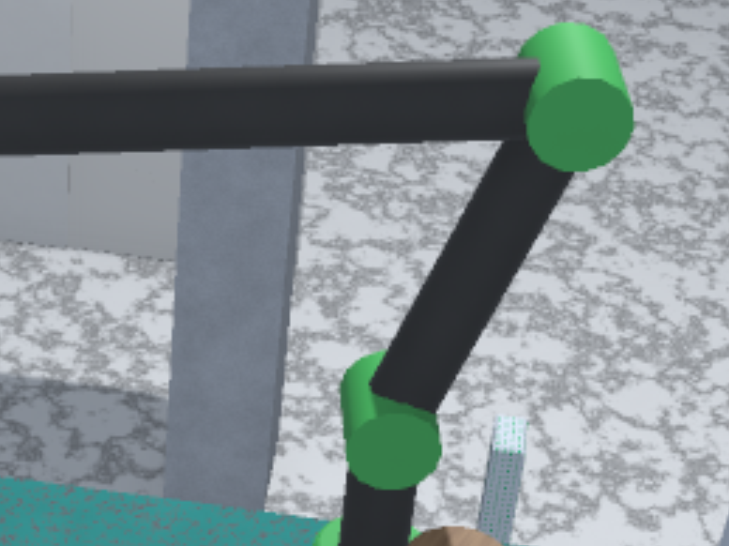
Comparing the spot at (296, 40) and the spot at (175, 77), the more distant object is the spot at (296, 40).
In this image, the depth of the spot at (133, 147) is roughly one hundred thirty-four centimetres.
The spot at (395, 440) and the spot at (423, 91) sit about twenty-five centimetres from each other.
In the real scene, the spot at (175, 77) and the spot at (296, 40) are separated by one hundred twenty-two centimetres, point to point.
The camera is separated from the spot at (423, 91) by one hundred thirty-two centimetres.
Along the camera's viewing axis, the spot at (395, 440) is one hundred forty-four centimetres out.
The distance between the lens and the spot at (519, 530) is two hundred ninety-five centimetres.
